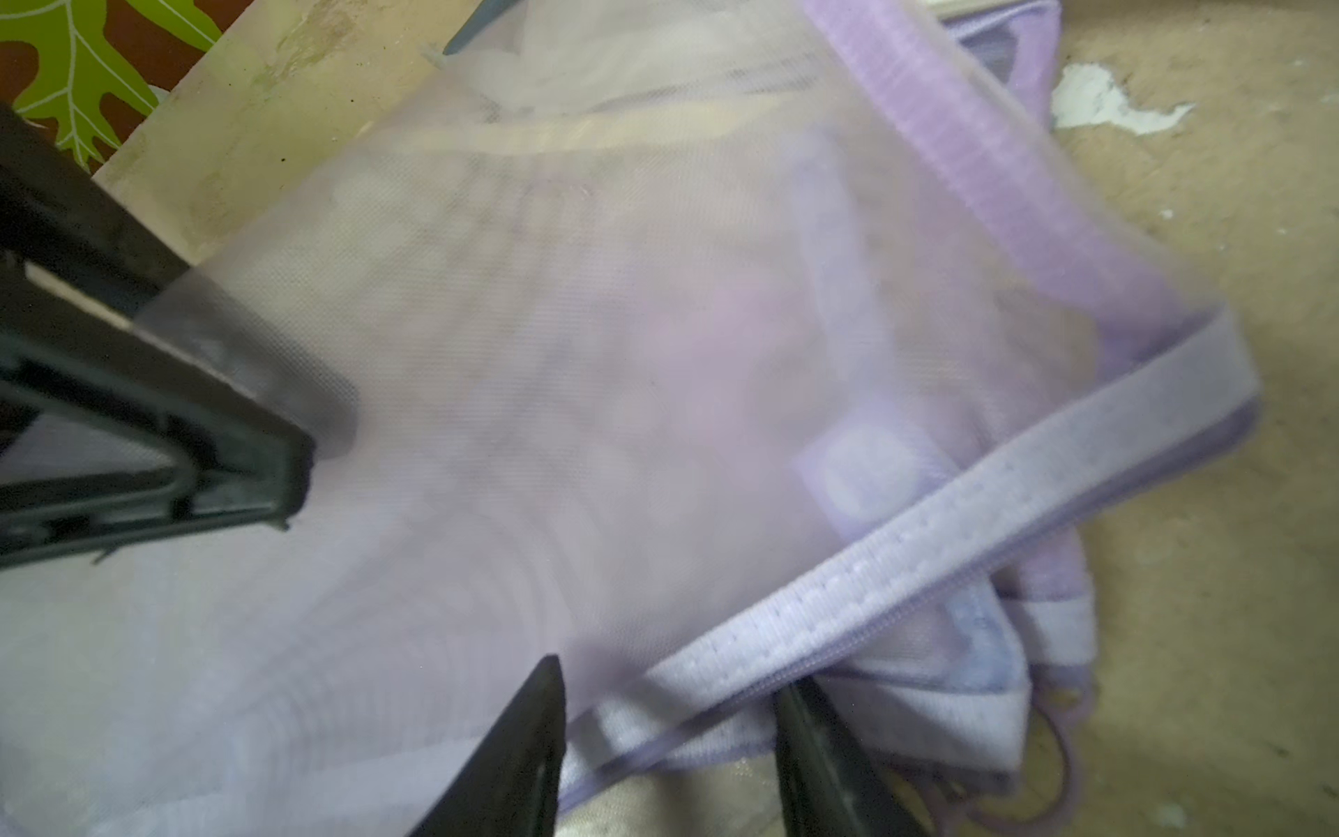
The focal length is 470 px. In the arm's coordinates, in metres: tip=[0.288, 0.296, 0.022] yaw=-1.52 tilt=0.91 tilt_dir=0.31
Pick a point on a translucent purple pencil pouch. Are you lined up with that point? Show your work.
Translucent purple pencil pouch: at (741, 321)
Going straight down, the gripper lands at: (669, 685)
Offset right in the picture ~ 0.020 m
Offset up in the picture ~ 0.072 m
Picture right, in the arm's axes = (cos(yaw), sin(yaw)) = (cos(-1.52), sin(-1.52)) = (0.051, -0.999)
Picture up, in the arm's axes = (-sin(yaw), cos(yaw)) = (0.999, 0.051)
Move = offset right * picture right + offset up * picture up = 0.020 * (0.051, -0.999) + 0.072 * (0.999, 0.051) = (0.073, -0.016) m
Goal = tip + move = (0.288, 0.296) + (0.073, -0.016) = (0.361, 0.280) m
Distance to move = sqrt(0.073**2 + (-0.016)**2) = 0.075 m
Lined up (within 0.02 m)? 0.075 >= 0.02, so no
